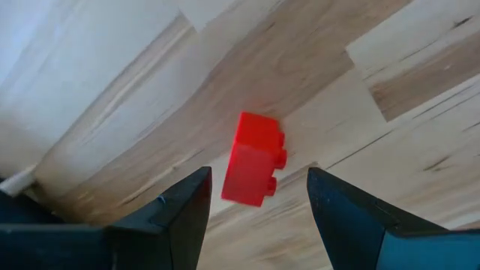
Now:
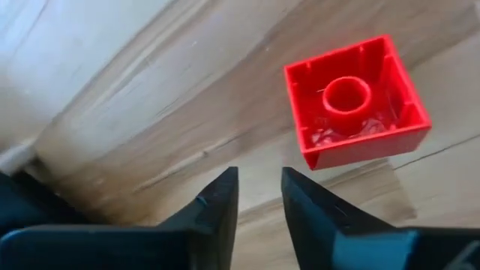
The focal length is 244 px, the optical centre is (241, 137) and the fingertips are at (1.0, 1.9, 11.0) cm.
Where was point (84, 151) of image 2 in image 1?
[76, 172]
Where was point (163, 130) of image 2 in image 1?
[140, 151]
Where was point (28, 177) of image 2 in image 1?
[28, 199]
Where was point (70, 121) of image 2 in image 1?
[65, 149]
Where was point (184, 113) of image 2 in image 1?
[155, 136]
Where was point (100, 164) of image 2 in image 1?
[90, 183]
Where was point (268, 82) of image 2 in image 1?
[213, 110]
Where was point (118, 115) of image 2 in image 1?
[104, 141]
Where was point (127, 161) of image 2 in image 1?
[112, 179]
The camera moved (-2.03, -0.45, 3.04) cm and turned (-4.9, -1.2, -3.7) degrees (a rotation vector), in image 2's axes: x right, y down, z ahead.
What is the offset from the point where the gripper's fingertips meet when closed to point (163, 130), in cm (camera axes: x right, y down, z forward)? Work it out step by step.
Match in image 1: (140, 151)
Lens distortion: small
With the camera's turn undone = (140, 151) rotated by (4.9, 1.2, 3.7) degrees = (146, 124)
Parallax in x = 146 - 163 = -17 px
Pixels from centre = 146 - 241 = -95 px
Depth = (focal length × move right - pixels from centre × move ahead) / parallax = (244 × (-2.03) - (-95) × 3.04) / (-17) = (-495.32 - (-288.8)) / (-17) = -206.52 / (-17) = 12.1 cm
Right of the camera = (x - centre x) × depth / focal length = (163 - 241) × 12.1 / 244 = -3.9 cm
Down from the camera = (y - centre y) × depth / focal length = (130 - 137) × 12.1 / 244 = -0.3 cm
Offset = (right, down, depth) - fingertips = (-3.9, -0.3, 12.1) - (1.0, 1.9, 11.0) = (-4.9, -2.2, 1.1) cm
Would the fingertips close on that exact spot? no
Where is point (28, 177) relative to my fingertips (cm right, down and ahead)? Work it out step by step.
Match in image 1: (28, 199)
Lens distortion: small
With the camera's turn undone = (28, 199) rotated by (4.9, 1.2, 3.7) degrees = (37, 163)
Parallax in y = 163 - 177 = -14 px
Pixels from centre = 163 - 137 = 26 px
Depth = (focal length × move down - pixels from centre × move ahead) / parallax = (244 × (-0.45) - 26 × 3.04) / (-14) = (-109.8 - 79.04) / (-14) = -188.84 / (-14) = 13.5 cm
Right of the camera ≈ -12.0 cm
Down from the camera ≈ 2.2 cm
Offset = (right, down, depth) - fingertips = (-12.0, 2.2, 13.5) - (1.0, 1.9, 11.0) = (-13.0, 0.3, 2.5) cm
Would the fingertips close on that exact spot? no
